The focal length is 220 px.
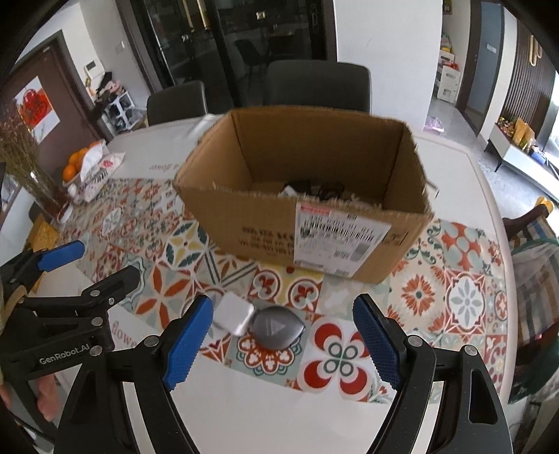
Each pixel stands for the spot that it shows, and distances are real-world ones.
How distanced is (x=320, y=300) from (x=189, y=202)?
0.194 metres

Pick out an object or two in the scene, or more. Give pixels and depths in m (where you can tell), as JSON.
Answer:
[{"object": "printed pouch", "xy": [101, 171]}, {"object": "open cardboard box", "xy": [307, 223], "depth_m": 0.178}, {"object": "white cube", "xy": [232, 314], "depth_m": 0.239}]

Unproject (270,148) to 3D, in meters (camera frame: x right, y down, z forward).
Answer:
(-0.018, -0.134, 0.295)

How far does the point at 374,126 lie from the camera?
0.213 meters

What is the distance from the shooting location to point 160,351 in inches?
2.67

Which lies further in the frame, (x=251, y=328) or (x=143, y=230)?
(x=143, y=230)

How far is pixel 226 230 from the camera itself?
23.7 centimetres

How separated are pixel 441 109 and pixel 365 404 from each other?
10.897 ft

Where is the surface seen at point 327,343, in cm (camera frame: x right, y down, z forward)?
(5.4, 12.3, 23.4)

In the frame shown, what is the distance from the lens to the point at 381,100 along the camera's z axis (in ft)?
3.374

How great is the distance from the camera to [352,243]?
185 mm

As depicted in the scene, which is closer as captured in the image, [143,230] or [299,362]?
[299,362]

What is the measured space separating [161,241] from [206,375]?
0.800 ft

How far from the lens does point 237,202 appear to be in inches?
7.09

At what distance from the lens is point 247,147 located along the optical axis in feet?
0.992

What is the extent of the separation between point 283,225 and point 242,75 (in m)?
1.602

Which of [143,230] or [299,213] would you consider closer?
[299,213]

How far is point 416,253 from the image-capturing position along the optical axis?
0.274m
